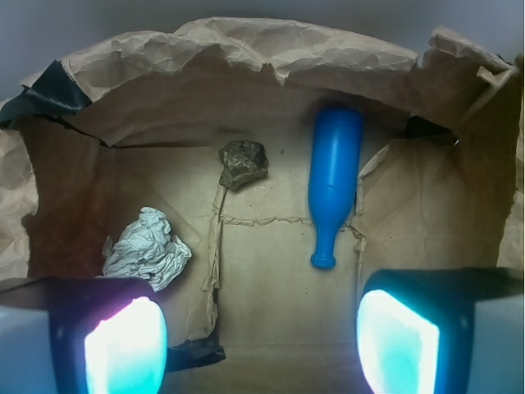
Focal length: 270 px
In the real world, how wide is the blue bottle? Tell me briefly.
Around 3.2 centimetres across.
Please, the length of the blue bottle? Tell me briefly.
Best guess, 11.2 centimetres.
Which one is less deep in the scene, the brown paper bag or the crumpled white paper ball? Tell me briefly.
the brown paper bag
